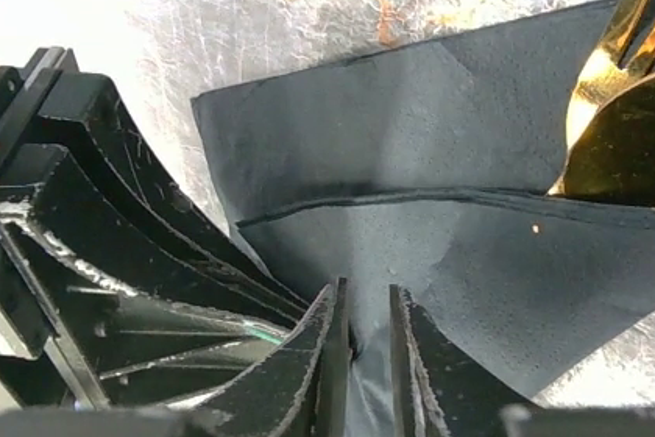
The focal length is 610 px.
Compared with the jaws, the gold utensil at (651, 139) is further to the right in the image.
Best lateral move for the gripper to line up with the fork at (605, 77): right.
